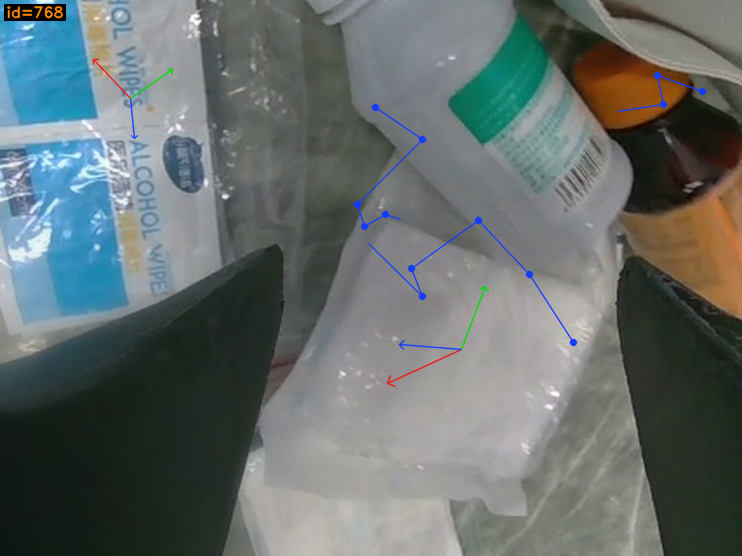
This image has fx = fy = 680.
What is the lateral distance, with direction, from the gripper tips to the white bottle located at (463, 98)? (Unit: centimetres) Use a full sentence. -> To be in line with the white bottle located at (463, 98), the fingertips should slide 0.3 cm right.
